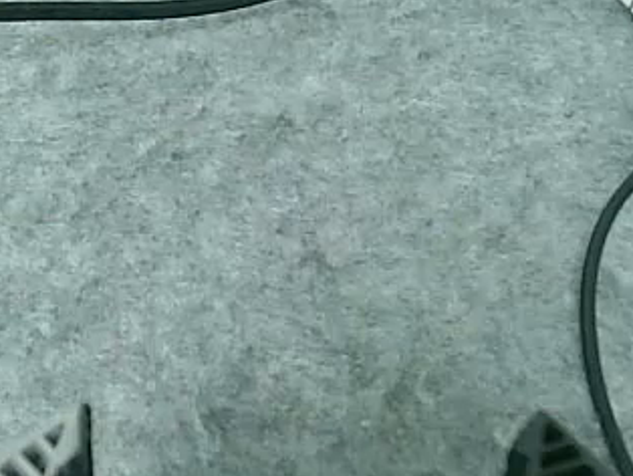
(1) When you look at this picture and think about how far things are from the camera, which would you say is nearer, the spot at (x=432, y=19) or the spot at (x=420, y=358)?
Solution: spot at (x=420, y=358)
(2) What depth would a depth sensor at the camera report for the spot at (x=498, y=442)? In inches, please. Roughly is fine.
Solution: 8
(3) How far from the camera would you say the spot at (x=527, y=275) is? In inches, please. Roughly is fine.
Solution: 8
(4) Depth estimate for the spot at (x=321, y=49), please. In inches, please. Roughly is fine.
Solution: 9
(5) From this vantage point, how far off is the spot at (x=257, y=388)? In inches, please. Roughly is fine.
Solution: 8
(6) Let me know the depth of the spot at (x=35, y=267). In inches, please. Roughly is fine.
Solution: 8
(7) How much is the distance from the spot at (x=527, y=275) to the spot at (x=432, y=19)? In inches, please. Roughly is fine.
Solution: 3
